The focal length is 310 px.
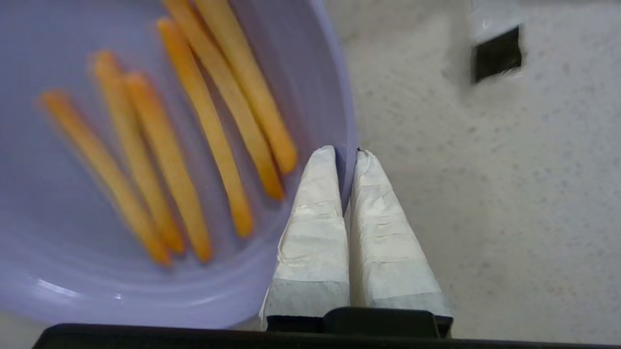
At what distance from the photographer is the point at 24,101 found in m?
0.135

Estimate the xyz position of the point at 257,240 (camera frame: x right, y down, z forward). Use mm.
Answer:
(-29, 34, 164)

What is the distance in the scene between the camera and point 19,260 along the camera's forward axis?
0.159 meters

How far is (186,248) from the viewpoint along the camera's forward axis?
0.169 meters

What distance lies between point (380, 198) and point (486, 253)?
0.101 metres

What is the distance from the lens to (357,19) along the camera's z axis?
0.390 feet

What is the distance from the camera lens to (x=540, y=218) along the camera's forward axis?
15.7cm

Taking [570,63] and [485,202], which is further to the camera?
[485,202]

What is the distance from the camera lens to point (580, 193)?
15.0cm

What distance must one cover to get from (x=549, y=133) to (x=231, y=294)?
0.173 metres

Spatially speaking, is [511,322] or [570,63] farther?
[511,322]

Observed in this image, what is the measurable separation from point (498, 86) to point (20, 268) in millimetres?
245

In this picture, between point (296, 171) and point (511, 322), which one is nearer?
point (296, 171)

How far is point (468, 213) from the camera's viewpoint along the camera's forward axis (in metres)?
0.157

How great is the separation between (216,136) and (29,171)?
0.095 meters

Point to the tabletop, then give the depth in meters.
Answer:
(484, 194), 0.152 meters

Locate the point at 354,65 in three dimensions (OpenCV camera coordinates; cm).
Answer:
(1.7, -4.5, 12.7)

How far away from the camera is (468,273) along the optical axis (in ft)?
0.572
